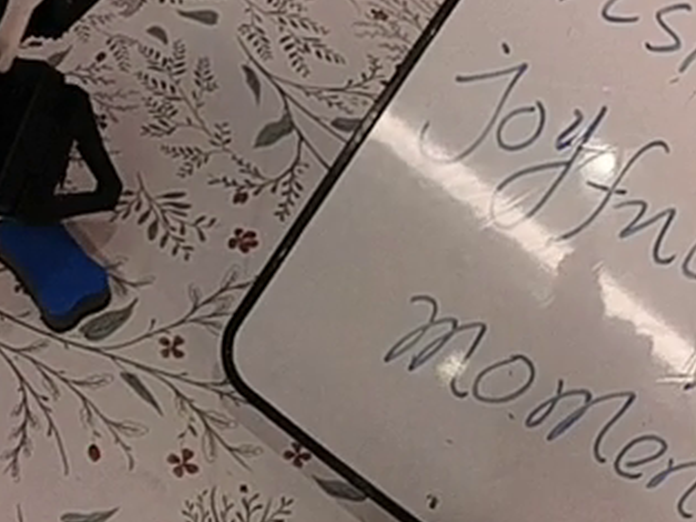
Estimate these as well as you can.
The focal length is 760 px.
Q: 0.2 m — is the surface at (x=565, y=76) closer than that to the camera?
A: No.
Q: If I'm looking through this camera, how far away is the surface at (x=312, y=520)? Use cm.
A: 33.7 cm.
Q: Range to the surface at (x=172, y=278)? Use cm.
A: 40.0 cm.
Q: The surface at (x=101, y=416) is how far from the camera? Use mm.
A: 345 mm.
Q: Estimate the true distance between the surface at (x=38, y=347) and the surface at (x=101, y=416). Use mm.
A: 49 mm.
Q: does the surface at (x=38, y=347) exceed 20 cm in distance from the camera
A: Yes.
